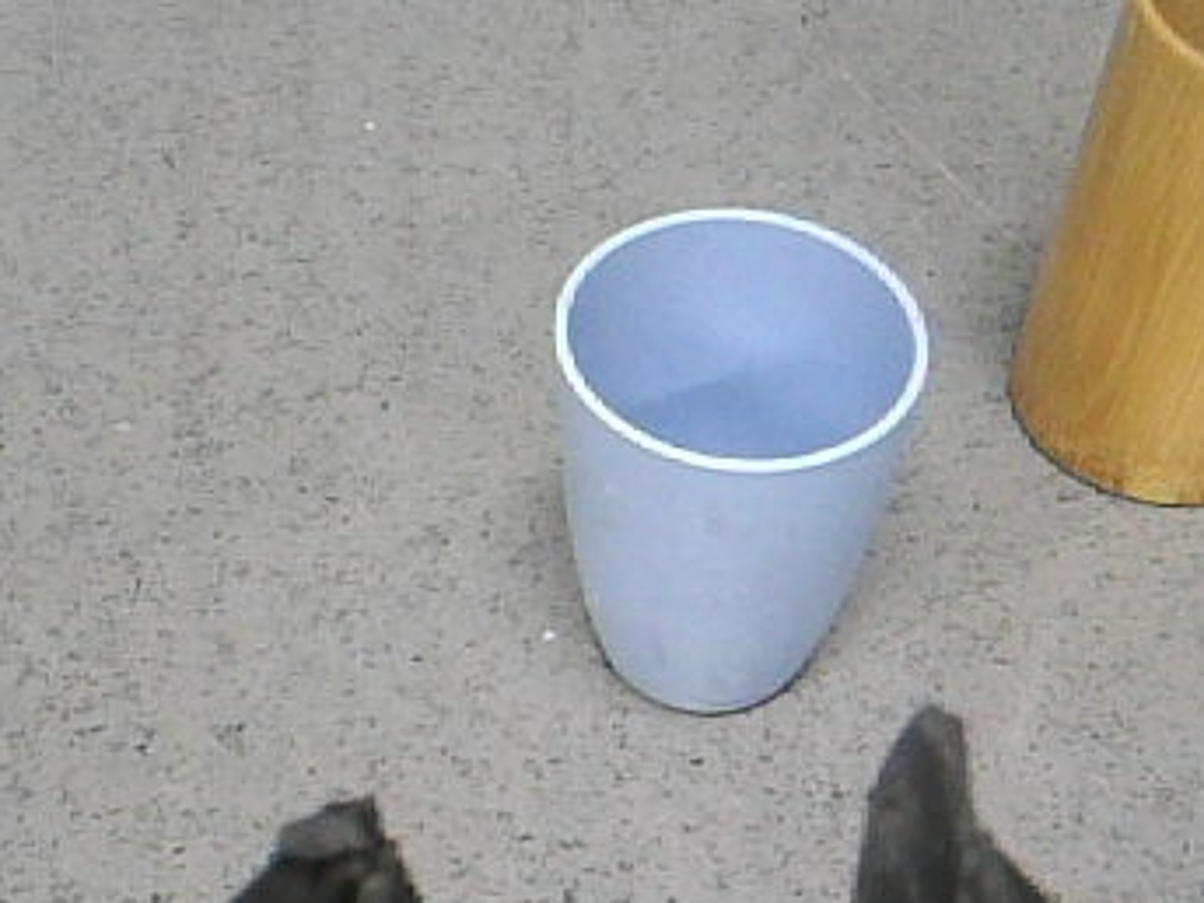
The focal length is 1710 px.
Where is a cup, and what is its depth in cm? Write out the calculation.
Position in the image: (736, 344)
Opposite edges: (742, 211), (742, 708)
Apparent span = 708 - 211 = 497 px
Real span: about 11.8 cm
Distance from the camera = focal length * real span / apparent span = 1710 * 11.8 / 497 = 40.6 cm
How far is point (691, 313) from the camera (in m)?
0.396
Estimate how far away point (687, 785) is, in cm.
40.8
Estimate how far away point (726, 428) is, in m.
0.422
